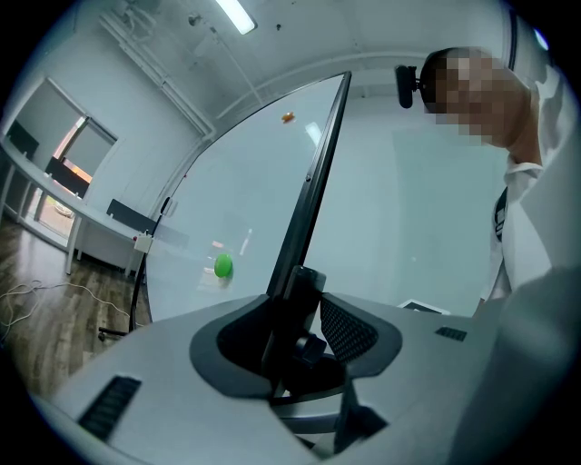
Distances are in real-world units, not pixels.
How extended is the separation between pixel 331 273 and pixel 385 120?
151.9 cm

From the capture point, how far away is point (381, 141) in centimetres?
88.3

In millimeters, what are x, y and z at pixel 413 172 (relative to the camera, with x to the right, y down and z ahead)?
(795, -376, 675)

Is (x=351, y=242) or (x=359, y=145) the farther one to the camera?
(x=359, y=145)

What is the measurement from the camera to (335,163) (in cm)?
100.4

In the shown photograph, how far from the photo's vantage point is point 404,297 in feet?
1.631

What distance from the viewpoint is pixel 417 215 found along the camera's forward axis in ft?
1.944

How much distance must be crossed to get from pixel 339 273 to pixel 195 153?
3.093 m

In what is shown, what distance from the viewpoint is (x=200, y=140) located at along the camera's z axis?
84.17 inches

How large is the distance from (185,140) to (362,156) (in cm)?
293.3

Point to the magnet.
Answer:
[223, 266]

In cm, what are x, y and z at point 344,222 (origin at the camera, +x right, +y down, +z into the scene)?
(31.7, -4.6, 78.2)

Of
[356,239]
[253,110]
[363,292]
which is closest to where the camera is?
[363,292]

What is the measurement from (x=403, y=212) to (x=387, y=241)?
0.196 m

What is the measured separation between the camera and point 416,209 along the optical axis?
60.5cm

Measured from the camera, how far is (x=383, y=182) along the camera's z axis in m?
0.755

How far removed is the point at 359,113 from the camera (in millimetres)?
1188

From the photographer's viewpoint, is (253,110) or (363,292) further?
(253,110)
